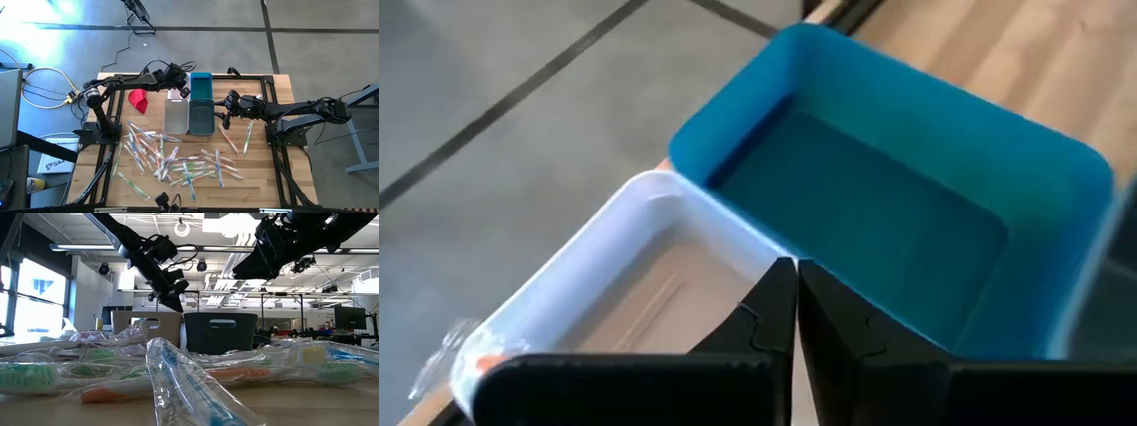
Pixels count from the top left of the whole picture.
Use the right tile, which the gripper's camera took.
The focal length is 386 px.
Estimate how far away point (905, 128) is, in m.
0.251
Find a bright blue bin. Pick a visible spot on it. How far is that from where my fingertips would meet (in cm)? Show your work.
Where the fingertips would meet: pixel (796, 283), depth ≈ 11.0 cm
Bright blue bin: pixel (900, 201), depth ≈ 24.0 cm
Ahead = object depth − fingertip depth = 24.0 − 11.0 = 13.0 cm
Right of the fingertips ≈ 7.7 cm
Down from the fingertips ≈ -2.9 cm
Straight-line distance = √(ahead² + right² + down²) = √(13.0² + 7.7² + (-2.9)²) = 15.4 cm
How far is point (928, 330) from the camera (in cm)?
20.5
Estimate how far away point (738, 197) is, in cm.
24.3
